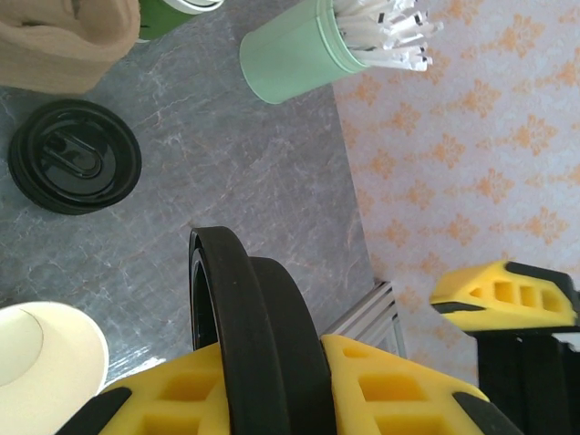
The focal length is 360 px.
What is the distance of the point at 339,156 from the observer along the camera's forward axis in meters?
0.653

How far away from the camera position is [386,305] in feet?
2.393

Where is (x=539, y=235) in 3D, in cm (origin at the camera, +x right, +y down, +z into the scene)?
(39.2, 2.9, 56.4)

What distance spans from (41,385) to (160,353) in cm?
12.1

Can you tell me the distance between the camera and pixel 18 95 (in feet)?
0.985

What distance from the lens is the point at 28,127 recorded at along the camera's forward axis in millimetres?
259

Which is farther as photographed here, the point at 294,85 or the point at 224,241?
the point at 294,85

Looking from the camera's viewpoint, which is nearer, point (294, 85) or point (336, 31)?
point (336, 31)

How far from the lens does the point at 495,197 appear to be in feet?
1.930

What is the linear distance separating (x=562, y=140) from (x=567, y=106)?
0.048m

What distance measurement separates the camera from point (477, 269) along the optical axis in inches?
6.93

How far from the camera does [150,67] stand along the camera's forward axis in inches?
15.42

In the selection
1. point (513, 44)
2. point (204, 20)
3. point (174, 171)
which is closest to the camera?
point (174, 171)

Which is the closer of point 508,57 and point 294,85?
point 294,85

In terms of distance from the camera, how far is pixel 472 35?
1.803 feet

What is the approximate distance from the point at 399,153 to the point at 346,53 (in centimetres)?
30.7

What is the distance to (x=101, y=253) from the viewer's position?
34.0 cm

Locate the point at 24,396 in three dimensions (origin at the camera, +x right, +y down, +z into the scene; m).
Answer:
(-0.203, 0.136, 0.269)

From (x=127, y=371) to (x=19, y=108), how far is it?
26.0 cm

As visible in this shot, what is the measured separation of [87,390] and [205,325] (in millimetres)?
172

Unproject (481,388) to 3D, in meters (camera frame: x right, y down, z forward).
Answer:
(0.112, 0.100, 0.210)

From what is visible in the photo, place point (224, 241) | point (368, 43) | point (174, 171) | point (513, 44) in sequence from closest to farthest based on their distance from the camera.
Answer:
point (224, 241), point (368, 43), point (174, 171), point (513, 44)

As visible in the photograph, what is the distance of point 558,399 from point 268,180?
401 mm
